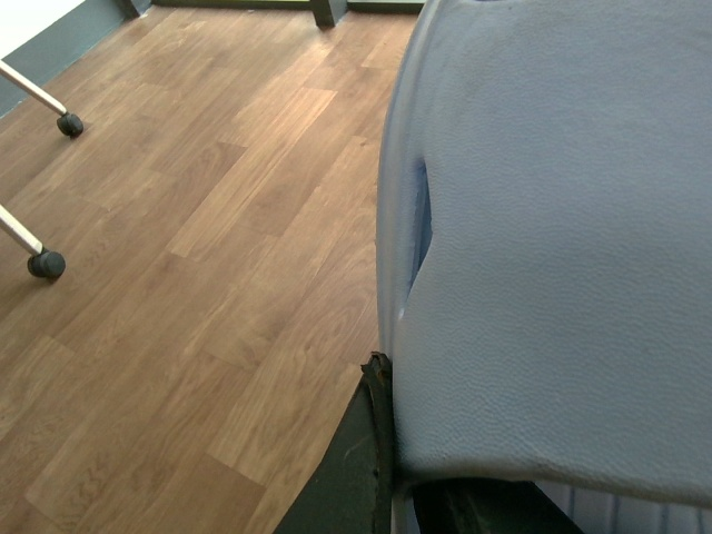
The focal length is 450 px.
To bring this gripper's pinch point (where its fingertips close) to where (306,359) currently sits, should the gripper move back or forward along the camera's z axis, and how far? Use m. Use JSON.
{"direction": "forward", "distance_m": 0.551}

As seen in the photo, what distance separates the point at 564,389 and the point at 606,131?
0.120ft

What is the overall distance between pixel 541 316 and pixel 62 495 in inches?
30.52

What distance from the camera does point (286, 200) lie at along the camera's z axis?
0.871m

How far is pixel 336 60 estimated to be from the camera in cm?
117.7

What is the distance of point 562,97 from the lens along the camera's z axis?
0.220 feet

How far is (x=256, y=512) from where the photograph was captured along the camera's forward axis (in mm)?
546

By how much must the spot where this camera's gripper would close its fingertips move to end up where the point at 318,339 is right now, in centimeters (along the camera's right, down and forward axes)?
(-6.5, 7.8, 56.7)

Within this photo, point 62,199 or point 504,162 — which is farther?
point 62,199

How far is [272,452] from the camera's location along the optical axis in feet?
1.919

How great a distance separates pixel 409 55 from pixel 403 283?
5.9 centimetres

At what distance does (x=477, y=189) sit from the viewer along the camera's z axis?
0.069 meters

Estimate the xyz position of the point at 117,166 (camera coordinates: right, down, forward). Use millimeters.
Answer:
(-597, -268, 1103)

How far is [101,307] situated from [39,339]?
123 mm

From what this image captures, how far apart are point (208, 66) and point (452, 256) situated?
1.485 meters

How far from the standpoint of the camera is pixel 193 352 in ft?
2.328

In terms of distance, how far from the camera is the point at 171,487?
590mm

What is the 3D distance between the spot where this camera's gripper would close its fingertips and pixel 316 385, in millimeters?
545

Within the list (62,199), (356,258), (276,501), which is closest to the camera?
(276,501)

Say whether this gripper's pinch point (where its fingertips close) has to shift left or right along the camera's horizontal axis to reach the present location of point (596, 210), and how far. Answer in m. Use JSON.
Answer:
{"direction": "right", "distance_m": 0.024}

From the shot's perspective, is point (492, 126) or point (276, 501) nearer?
point (492, 126)

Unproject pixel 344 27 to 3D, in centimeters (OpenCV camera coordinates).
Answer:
(-3.4, -72.2, 129.3)

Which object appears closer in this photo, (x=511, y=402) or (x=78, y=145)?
(x=511, y=402)

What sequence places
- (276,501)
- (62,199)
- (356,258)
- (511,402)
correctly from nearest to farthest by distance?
(511,402)
(276,501)
(356,258)
(62,199)

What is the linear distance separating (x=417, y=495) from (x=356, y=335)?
0.588 metres

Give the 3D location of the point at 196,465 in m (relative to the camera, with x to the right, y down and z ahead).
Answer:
(-0.217, 0.261, 0.599)

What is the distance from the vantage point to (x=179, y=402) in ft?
2.174
